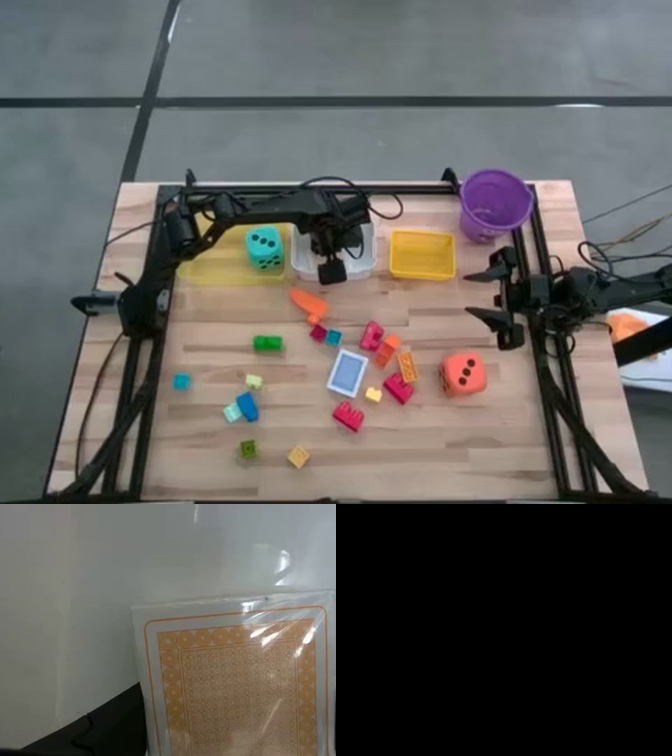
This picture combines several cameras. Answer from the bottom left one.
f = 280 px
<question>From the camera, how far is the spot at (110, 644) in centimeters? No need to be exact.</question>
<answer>11 cm.</answer>
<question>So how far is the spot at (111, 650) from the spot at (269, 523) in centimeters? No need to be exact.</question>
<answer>8 cm.</answer>
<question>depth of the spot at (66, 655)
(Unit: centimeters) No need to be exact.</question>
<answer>12 cm.</answer>
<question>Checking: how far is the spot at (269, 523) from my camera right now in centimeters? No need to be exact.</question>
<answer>9 cm.</answer>
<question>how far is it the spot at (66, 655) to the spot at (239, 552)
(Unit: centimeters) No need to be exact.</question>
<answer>8 cm.</answer>
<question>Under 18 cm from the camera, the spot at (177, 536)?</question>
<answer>Yep.</answer>
